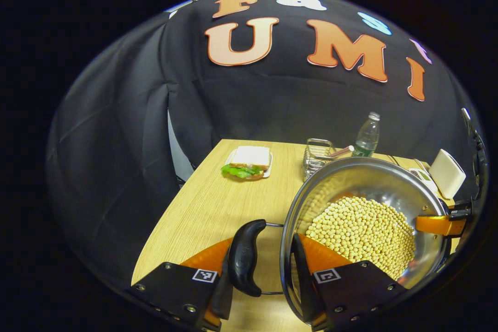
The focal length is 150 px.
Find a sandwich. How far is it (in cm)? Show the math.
Position in the image: (248, 165)
Opposite edges: (229, 162), (269, 162)
Apparent size = 269 - 229 = 40 px
True size ≈ 10.0 cm
Depth = focal length · true size / apparent size = 150 · 10.0 / 40 = 37.5 cm
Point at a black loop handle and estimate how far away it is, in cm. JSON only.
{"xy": [242, 258], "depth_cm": 9.2}
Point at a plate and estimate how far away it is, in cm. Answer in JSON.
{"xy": [267, 172], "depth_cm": 38.9}
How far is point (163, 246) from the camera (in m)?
0.20
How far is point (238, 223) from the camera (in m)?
0.27
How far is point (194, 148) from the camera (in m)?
0.65
